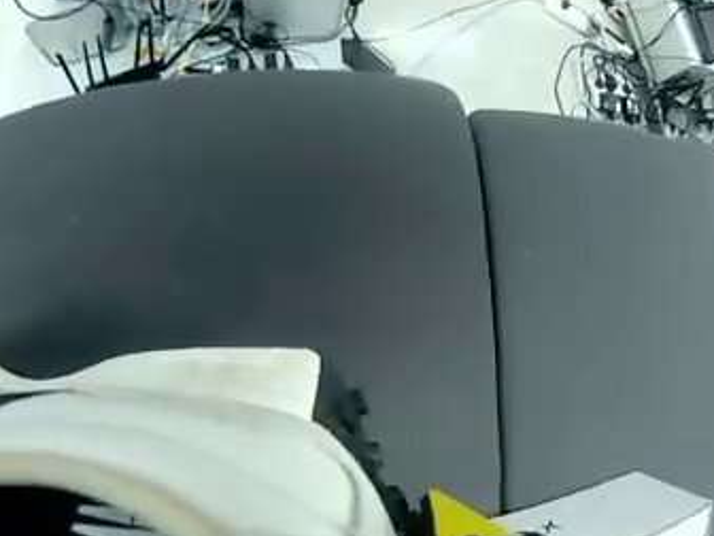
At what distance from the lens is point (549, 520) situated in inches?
11.42

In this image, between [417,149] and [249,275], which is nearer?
[249,275]

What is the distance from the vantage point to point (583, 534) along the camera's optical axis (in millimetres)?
259

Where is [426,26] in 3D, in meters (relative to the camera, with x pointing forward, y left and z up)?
(1.231, -0.198, 0.754)

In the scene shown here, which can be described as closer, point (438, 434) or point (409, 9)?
point (438, 434)

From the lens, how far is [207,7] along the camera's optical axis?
0.93m

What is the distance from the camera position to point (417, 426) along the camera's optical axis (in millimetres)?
315

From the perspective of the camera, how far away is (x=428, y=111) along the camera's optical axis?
34.8cm

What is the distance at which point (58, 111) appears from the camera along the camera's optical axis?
30.1cm

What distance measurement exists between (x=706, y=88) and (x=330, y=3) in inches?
51.21

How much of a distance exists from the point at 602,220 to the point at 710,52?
1.33m

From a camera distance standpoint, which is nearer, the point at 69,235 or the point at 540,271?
the point at 69,235

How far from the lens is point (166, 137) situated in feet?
1.02

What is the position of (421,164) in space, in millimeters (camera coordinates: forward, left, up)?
(341, -49, 81)

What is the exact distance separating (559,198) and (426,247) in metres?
0.13

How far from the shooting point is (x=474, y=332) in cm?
33.1

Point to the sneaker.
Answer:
[120, 498]

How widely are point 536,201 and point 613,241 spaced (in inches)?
3.48
